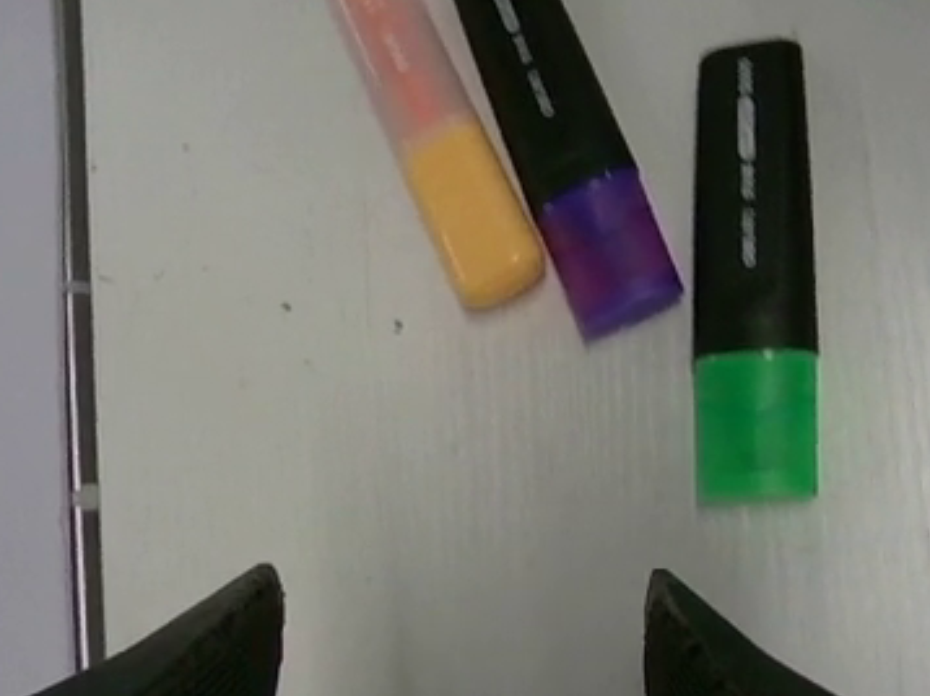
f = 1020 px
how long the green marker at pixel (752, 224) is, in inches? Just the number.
4.1
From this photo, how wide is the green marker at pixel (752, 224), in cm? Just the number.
2.5
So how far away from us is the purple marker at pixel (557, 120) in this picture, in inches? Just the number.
9.5
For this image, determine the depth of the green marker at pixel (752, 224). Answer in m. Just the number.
0.225
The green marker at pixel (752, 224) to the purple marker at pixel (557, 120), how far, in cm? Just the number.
5.4
